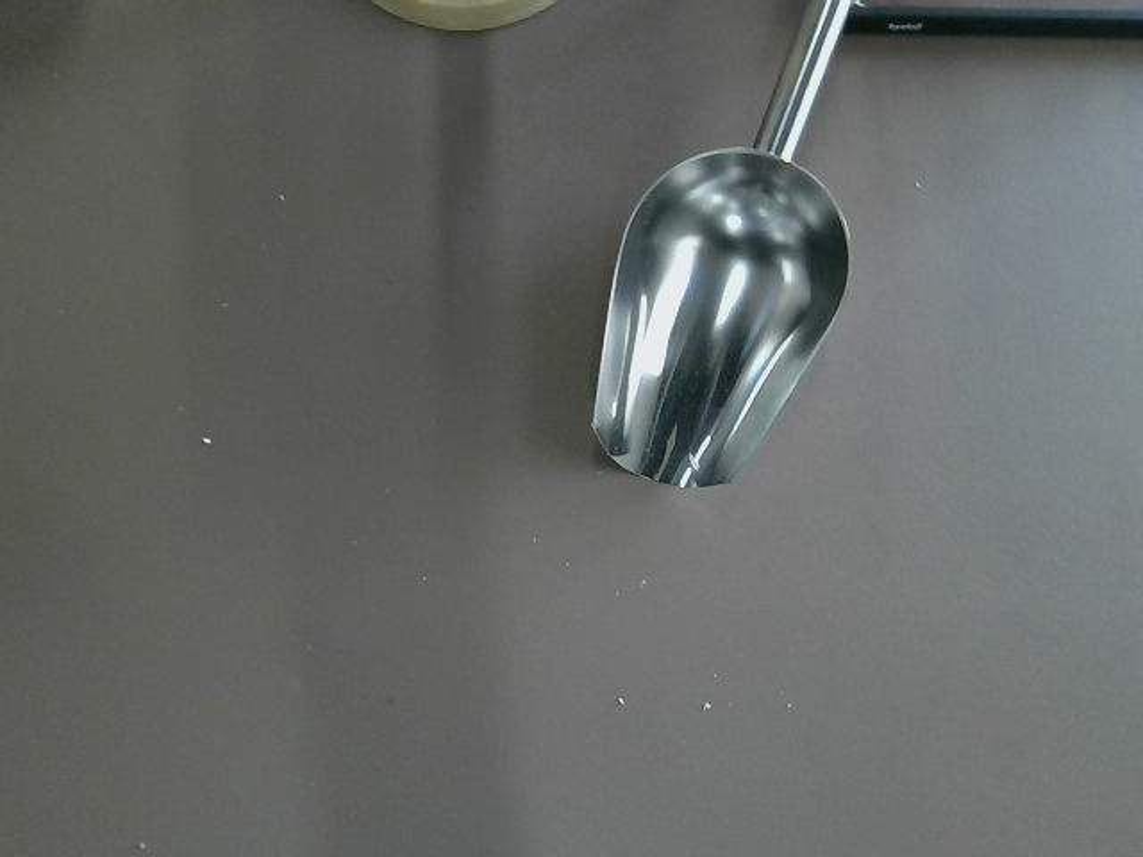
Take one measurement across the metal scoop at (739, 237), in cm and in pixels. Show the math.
True size ≈ 9.1 cm
Edge pixels: (633, 217), (847, 259)
Apparent size = √((847 - 633)² + (259 - 217)²) = 218 px
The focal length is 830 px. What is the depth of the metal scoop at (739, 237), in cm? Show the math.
Depth = focal length · true size / apparent size = 830 · 9.1 / 218 = 34.6 cm
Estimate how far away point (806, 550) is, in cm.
38.2
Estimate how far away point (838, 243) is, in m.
0.345
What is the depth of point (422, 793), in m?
0.377
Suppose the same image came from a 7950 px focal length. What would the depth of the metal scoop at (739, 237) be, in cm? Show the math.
Depth = focal length · true size / apparent size = 7950 · 9.1 / 218 = 331.9 cm
